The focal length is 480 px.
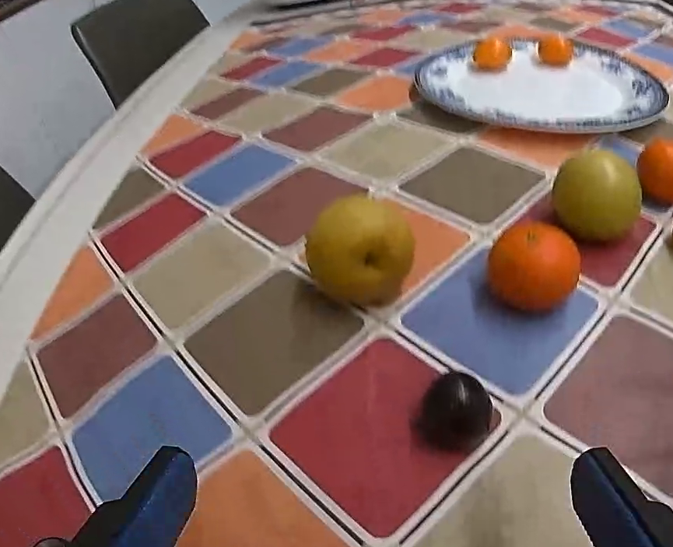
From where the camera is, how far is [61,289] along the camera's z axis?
29.1 cm

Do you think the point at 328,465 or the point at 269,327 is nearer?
the point at 328,465

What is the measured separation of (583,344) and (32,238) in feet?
1.385

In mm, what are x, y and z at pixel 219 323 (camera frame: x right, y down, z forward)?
(-59, 24, 234)

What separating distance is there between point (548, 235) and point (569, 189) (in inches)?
1.66

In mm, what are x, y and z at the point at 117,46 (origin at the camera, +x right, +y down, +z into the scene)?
(-434, -450, 794)

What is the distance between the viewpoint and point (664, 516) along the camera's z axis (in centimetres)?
6.6

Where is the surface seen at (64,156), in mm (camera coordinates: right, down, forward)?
(-692, -307, 1049)

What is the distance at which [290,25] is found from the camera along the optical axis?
2.217ft

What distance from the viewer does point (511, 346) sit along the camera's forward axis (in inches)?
7.39

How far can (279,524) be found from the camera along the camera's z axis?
0.153m

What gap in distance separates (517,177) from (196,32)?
0.958 m

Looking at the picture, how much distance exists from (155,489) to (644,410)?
6.68 inches

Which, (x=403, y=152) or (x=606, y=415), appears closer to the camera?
(x=606, y=415)

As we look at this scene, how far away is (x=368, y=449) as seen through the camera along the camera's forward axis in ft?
0.553

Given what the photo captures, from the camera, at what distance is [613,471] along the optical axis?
0.084 metres

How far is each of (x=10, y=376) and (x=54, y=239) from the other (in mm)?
142

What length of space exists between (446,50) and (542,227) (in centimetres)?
30.8

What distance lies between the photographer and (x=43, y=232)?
1.190ft

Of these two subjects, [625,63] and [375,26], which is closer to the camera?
[625,63]

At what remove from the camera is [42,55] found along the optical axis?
943 mm

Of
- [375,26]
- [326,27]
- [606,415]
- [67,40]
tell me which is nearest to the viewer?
[606,415]

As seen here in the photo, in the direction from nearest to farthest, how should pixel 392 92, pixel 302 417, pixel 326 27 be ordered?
pixel 302 417
pixel 392 92
pixel 326 27
